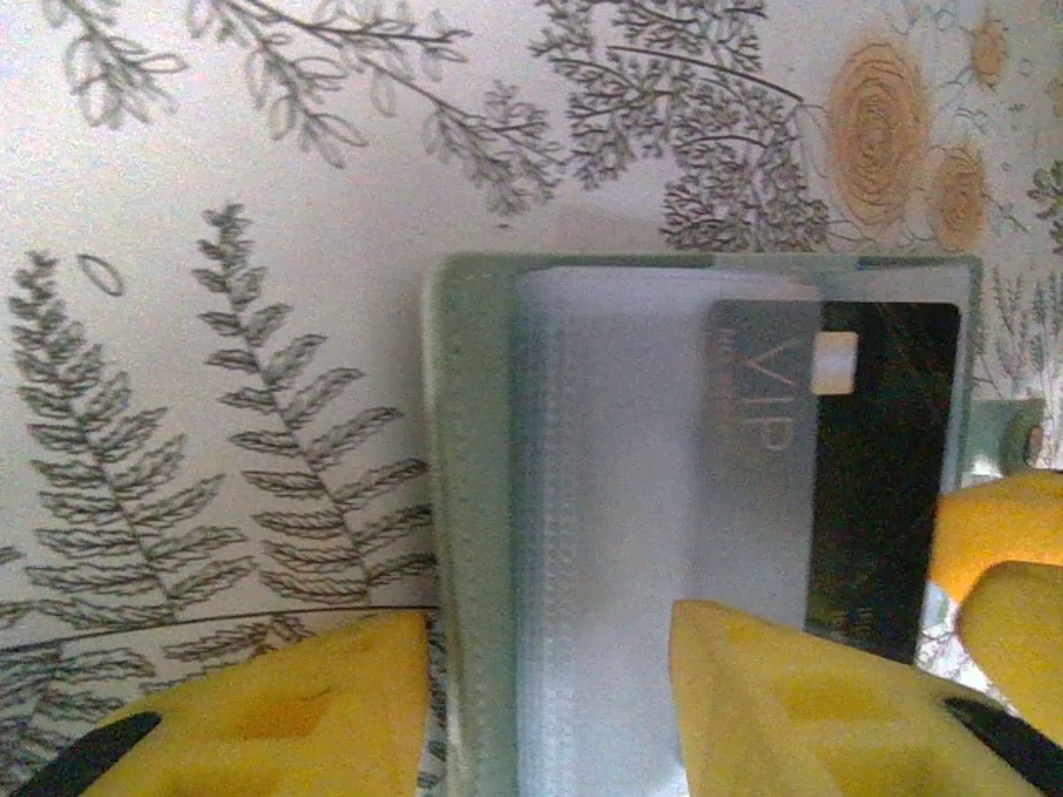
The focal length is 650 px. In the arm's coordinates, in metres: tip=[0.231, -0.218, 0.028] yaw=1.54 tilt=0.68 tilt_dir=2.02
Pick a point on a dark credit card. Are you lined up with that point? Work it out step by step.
Dark credit card: at (881, 482)
Where the gripper would land if lowered straight down: (533, 624)
Offset right in the image ≈ 0.075 m
Offset up in the image ≈ 0.011 m
Image right, in the arm's axes = (cos(yaw), sin(yaw)) = (cos(1.54), sin(1.54)) = (0.031, 1.000)
Image up, in the arm's axes = (-sin(yaw), cos(yaw)) = (-1.000, 0.031)
Move = offset right · image right + offset up · image up = 0.075 · (0.031, 1.000) + 0.011 · (-1.000, 0.031) = (-0.009, 0.075) m
Target = tip + move = (0.231, -0.218) + (-0.009, 0.075) = (0.222, -0.143) m
Length of the move = √((-0.009)² + 0.075²) = 0.076 m
Lined up (within 0.02 m)? 0.076 ≥ 0.02, so no
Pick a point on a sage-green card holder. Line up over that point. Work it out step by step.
Sage-green card holder: at (469, 500)
Where the gripper would land if lowered straight down: (533, 624)
Offset right in the image ≈ -0.009 m
Offset up in the image ≈ 0.021 m
Image right, in the arm's axes = (cos(yaw), sin(yaw)) = (cos(1.54), sin(1.54)) = (0.031, 1.000)
Image up, in the arm's axes = (-sin(yaw), cos(yaw)) = (-1.000, 0.031)
Move = offset right · image right + offset up · image up = -0.009 · (0.031, 1.000) + 0.021 · (-1.000, 0.031) = (-0.021, -0.008) m
Target = tip + move = (0.231, -0.218) + (-0.021, -0.008) = (0.210, -0.226) m
Length of the move = √((-0.021)² + (-0.008)²) = 0.022 m
Lined up before moving (within 0.02 m)? 0.022 ≥ 0.02, so no
